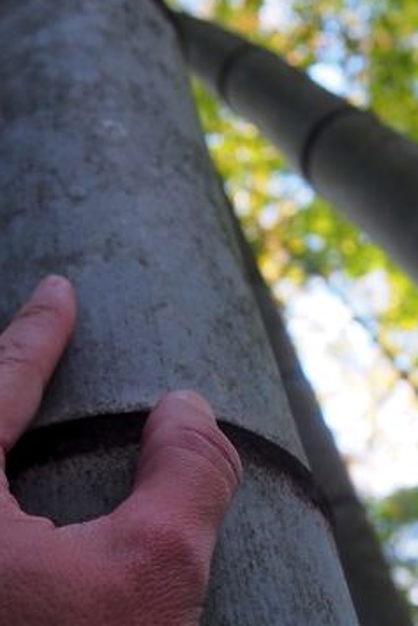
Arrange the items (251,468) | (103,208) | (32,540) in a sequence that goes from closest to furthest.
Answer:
(32,540) < (251,468) < (103,208)

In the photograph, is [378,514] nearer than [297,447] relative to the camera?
No

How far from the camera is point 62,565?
2.00ft

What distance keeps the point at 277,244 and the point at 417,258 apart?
5537 mm

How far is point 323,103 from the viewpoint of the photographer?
2350 mm

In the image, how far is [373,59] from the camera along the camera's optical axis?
781 cm

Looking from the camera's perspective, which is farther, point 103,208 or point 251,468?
point 103,208

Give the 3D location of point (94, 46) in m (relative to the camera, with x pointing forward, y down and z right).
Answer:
(1.13, -0.33, -0.14)

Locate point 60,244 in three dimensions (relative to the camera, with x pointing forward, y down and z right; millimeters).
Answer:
(897, -68, -144)

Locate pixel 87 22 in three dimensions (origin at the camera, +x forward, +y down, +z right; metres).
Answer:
(1.16, -0.37, -0.16)

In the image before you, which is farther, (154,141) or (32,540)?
(154,141)

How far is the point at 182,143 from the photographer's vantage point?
1104 mm

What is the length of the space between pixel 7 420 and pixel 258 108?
1888 mm

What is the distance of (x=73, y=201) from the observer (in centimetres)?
93

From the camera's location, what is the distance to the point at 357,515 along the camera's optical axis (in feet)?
7.59

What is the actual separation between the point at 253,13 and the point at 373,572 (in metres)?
6.69

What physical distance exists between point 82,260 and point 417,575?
348 inches

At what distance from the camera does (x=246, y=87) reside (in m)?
2.54

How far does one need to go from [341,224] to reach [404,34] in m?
1.87

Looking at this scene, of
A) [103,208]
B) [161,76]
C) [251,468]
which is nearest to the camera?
[251,468]

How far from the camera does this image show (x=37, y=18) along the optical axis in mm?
1170

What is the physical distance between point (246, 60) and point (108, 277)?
6.07ft

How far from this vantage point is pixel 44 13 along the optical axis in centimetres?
117
